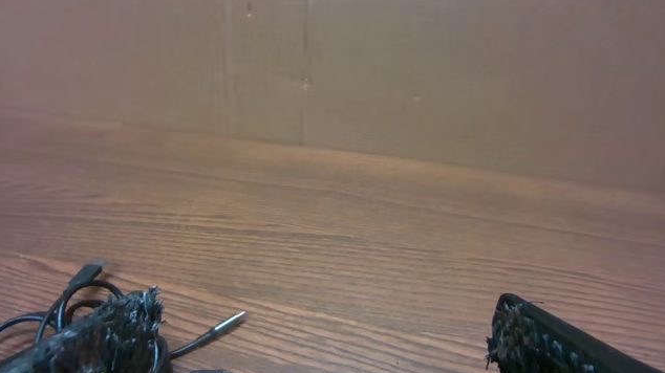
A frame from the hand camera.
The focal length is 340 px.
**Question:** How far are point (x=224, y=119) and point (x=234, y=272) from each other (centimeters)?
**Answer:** 39

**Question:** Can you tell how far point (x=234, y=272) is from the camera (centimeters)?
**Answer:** 35

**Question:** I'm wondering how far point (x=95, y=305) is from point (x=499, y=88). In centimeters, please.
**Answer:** 59

